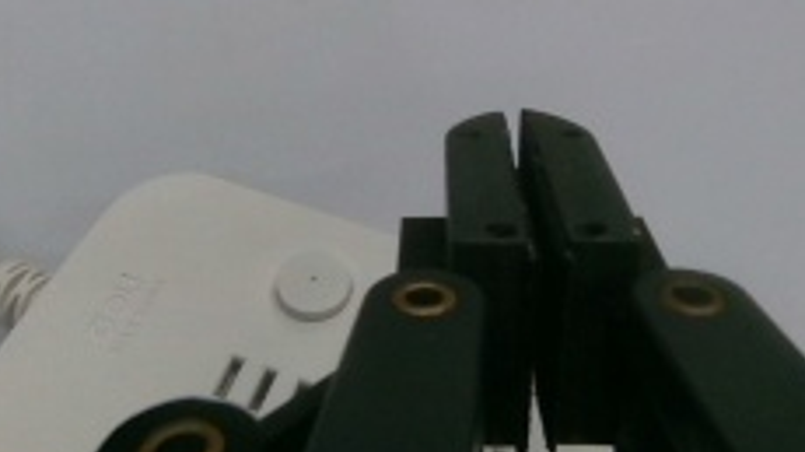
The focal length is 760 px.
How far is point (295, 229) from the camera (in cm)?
15.4
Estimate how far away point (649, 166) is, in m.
0.22
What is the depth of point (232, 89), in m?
0.22
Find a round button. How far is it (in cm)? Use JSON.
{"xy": [313, 282], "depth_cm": 14.4}
